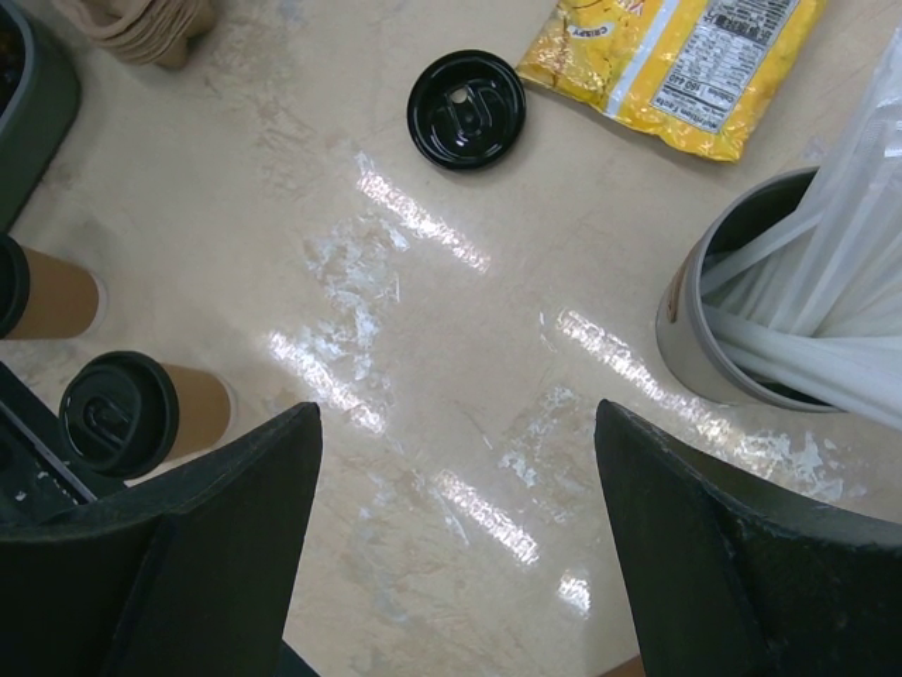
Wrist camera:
Prompt: Turning the picture 90 degrees clockwise into portrait, which half would hold the cup at pixel (136, 412), the bottom or top?
Response: top

Prompt: To tap the yellow packet at pixel (687, 71) on the edge farthest from the gripper, which edge should the gripper aim for, right or left as seen by the camera?
Response: right

Prompt: If the photo is rotated 90 degrees clockwise, which ends up farther left: the cup at pixel (136, 412) or the yellow packet at pixel (687, 71)?
Response: the cup

Prompt: If the yellow packet at pixel (687, 71)'s image x-coordinate (increasing rightward) were mistakenly reported using the cup at pixel (136, 412)'s, would the value be too small or too large?
Response: too small

